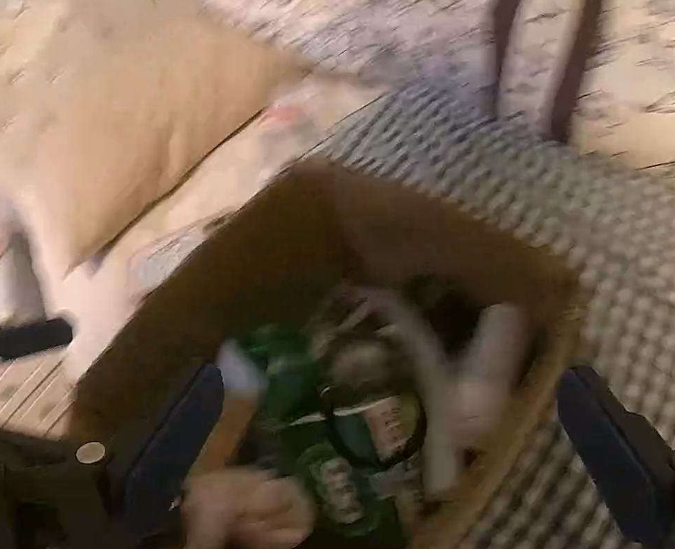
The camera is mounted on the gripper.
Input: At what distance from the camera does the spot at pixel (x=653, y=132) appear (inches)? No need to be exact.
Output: around 12 in
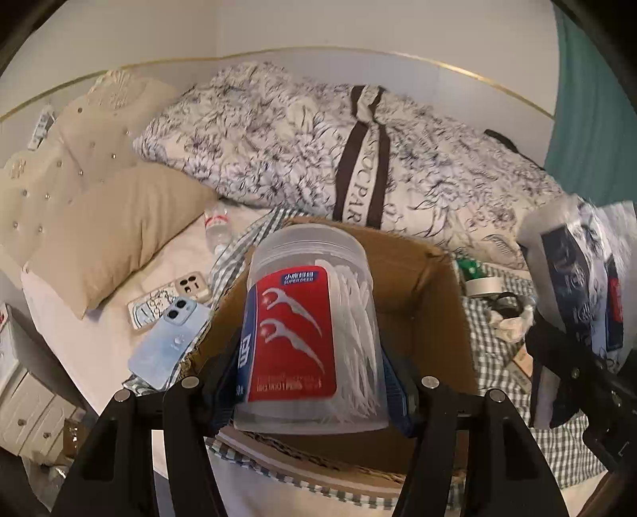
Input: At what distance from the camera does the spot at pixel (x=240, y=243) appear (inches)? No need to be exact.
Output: around 19 in
